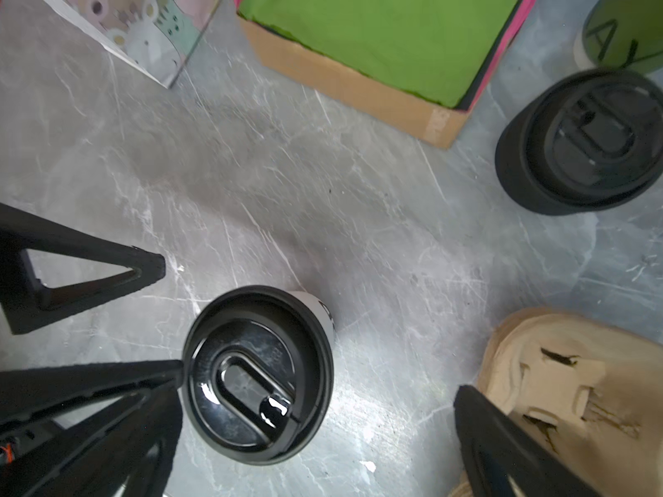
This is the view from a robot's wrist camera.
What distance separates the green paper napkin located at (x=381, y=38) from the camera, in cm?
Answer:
Around 22 centimeters
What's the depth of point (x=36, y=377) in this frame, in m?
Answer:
Around 0.08 meters
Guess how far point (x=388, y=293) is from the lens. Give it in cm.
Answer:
Around 25 centimeters
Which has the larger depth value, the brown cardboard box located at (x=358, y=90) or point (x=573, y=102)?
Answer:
The brown cardboard box located at (x=358, y=90)
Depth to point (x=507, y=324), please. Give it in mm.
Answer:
Around 187 millimeters
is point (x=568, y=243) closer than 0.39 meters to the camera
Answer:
Yes
